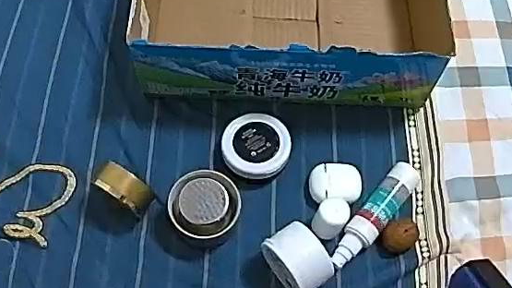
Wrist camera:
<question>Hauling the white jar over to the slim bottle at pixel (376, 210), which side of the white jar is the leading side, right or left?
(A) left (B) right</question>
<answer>B</answer>
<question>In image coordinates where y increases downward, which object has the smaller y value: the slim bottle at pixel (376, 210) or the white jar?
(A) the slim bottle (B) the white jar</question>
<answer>A</answer>
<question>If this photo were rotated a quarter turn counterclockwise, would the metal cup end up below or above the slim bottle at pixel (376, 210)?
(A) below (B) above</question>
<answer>A</answer>
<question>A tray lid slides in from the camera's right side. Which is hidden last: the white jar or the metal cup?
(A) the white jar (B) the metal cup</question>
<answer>B</answer>
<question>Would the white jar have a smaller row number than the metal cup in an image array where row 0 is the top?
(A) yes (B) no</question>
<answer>B</answer>
